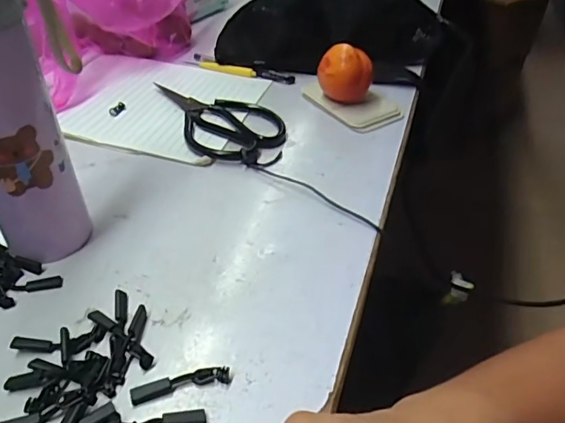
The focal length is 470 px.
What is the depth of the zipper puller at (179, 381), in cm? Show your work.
Edges: (129, 396), (230, 373)
Real size across the view ≈ 6.1 cm
Size in the image = √((230 − 129)² + (396 − 373)²) = 104 px
Distance from the camera = focal length × real size / size in the image = 470 × 6.1 / 104 = 27.6 cm
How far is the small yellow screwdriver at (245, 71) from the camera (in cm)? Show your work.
Edges: (197, 63), (294, 80)
Real size across the view ≈ 12.3 cm
Size in the image = √((294 − 197)² + (80 − 63)²) = 98 px
Distance from the camera = focal length × real size / size in the image = 470 × 12.3 / 98 = 59.0 cm
